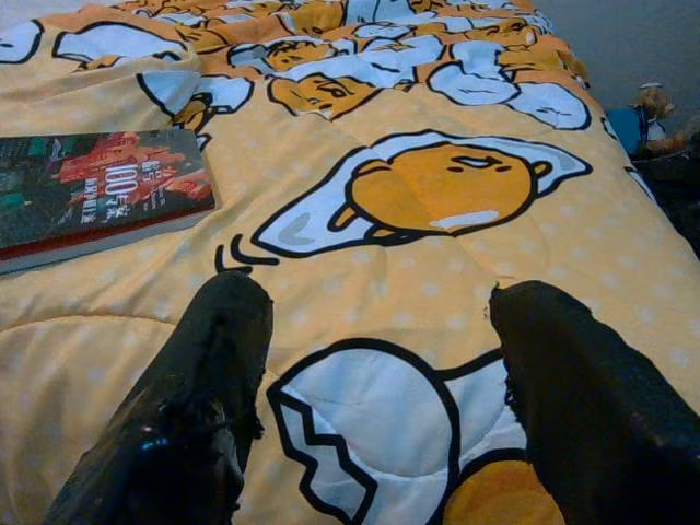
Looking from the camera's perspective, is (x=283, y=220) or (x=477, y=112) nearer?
(x=283, y=220)

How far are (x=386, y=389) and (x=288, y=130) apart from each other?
27.4 cm

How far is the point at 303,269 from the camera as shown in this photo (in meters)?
0.282

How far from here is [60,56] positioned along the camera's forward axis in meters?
0.495

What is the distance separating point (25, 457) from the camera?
276 millimetres

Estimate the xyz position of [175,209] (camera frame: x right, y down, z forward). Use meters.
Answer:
(-0.122, -0.035, 0.316)

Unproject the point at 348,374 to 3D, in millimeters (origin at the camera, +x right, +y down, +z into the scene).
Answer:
(0, 62, 241)

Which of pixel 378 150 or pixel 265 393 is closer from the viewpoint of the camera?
pixel 265 393

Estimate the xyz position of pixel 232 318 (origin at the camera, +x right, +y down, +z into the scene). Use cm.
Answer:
(-2.1, 1.1, 8.0)

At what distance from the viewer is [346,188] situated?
1.102 feet

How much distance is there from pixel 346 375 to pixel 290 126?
0.882ft

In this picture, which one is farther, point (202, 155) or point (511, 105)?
point (511, 105)

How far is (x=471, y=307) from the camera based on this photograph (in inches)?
9.98

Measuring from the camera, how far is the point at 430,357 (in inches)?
9.39

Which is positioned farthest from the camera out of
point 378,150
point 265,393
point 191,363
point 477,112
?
point 477,112

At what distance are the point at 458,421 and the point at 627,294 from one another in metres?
0.128

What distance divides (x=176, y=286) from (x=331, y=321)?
0.102 m

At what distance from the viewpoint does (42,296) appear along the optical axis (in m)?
0.281

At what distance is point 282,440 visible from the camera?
9.44 inches

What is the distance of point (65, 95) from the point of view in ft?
1.299

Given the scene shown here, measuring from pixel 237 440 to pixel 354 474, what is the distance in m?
0.181

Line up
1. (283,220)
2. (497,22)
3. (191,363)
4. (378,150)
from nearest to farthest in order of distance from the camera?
(191,363), (283,220), (378,150), (497,22)

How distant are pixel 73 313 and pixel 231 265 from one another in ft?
0.325
